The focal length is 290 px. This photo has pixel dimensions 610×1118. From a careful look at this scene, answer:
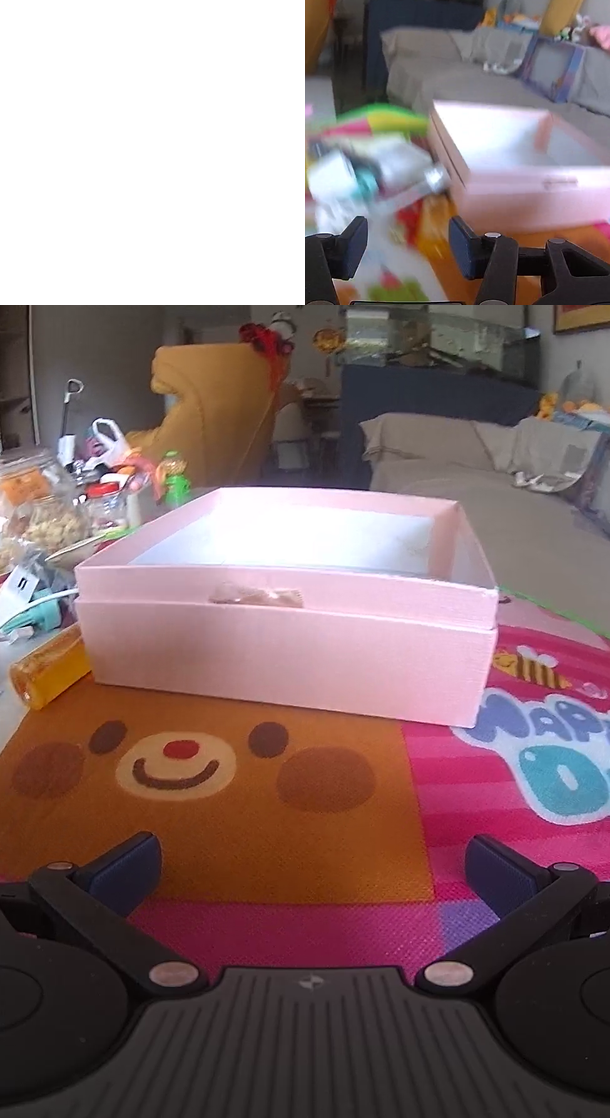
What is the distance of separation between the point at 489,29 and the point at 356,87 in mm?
1403

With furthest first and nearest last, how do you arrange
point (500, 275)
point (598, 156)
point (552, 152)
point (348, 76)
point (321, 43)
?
point (348, 76), point (321, 43), point (552, 152), point (598, 156), point (500, 275)

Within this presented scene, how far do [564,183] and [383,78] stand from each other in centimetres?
211.7

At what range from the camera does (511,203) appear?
264mm

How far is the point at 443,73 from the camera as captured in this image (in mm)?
1426

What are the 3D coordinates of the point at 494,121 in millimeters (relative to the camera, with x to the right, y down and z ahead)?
(56, -45, 440)

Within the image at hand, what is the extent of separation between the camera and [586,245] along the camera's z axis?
27.3cm

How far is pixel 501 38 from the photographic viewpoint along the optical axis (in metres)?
1.820

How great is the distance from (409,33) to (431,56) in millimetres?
240

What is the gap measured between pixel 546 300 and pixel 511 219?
21.4 cm

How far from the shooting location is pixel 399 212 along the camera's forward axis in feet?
0.930

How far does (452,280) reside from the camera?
216 millimetres

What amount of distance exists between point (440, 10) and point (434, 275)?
2301 mm

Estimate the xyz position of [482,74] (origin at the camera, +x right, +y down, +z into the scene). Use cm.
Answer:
(13.4, -39.4, 147.1)

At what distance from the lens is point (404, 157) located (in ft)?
1.115

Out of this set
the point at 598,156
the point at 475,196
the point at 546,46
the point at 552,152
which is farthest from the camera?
the point at 546,46

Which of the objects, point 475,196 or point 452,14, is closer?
point 475,196

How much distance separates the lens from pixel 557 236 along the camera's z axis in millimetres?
284

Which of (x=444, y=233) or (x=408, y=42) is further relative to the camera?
(x=408, y=42)

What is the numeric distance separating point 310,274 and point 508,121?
404 millimetres

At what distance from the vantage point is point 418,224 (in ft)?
0.888

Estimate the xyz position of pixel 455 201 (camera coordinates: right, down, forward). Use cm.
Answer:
(-0.1, 4.7, 27.9)

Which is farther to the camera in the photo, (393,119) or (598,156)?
(393,119)
